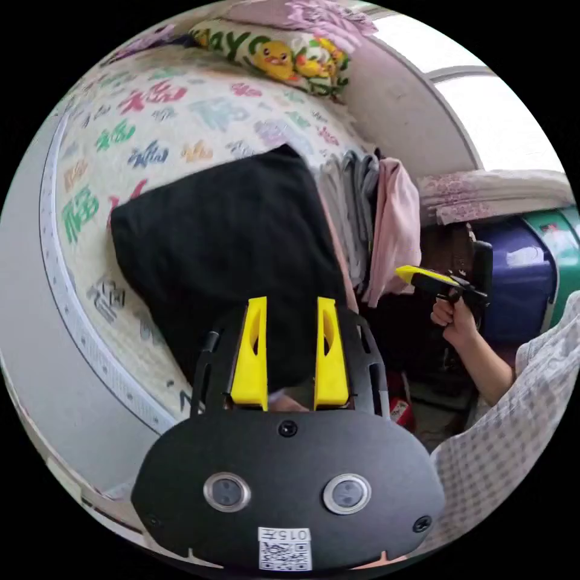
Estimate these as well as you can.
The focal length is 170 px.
Estimate how far the point at [399, 197] lies from the point at [328, 387] in the physical scene. I need it in meters. Number only. Answer: 0.530
Determine the distance from the point at [345, 431] to the point at [234, 420]. I need it in meters. Number only. Answer: 0.038
how far apart the point at [397, 188] and the point at [324, 400]
I need it in meters. Number only. Answer: 0.532
Check whether the distance from the camera to the point at [397, 188] exceeds 0.3 m. Answer: yes
